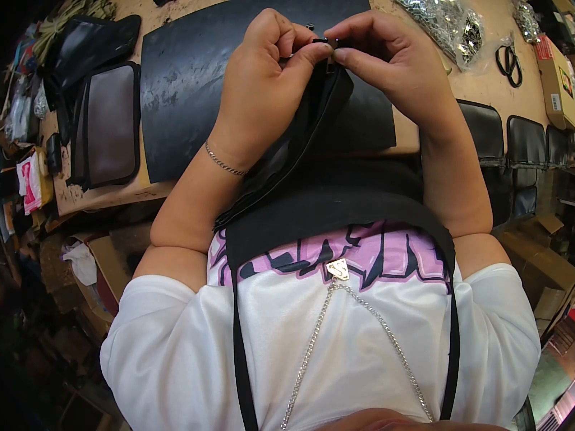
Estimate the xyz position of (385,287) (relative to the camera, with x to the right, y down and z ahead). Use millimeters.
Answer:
(78, 59, 158)

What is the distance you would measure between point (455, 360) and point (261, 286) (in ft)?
0.561

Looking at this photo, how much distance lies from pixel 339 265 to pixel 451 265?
113 millimetres

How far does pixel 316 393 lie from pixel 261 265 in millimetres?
113

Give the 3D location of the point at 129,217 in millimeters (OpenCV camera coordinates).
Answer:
(-973, 18, 1097)

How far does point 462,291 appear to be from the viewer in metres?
0.153

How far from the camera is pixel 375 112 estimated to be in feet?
0.907

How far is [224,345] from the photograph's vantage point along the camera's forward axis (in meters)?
0.139

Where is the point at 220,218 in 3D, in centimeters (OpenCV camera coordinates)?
(-6.9, 0.3, 21.9)

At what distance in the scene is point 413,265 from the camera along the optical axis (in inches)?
6.35

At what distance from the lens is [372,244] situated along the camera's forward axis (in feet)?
0.589

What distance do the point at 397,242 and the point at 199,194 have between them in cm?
18.9

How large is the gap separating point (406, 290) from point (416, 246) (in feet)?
0.136

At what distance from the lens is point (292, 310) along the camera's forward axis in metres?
0.152

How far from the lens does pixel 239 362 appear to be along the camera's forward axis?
0.433 ft

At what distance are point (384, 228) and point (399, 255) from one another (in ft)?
0.097

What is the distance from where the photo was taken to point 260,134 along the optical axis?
0.544 ft

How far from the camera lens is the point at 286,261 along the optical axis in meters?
0.177
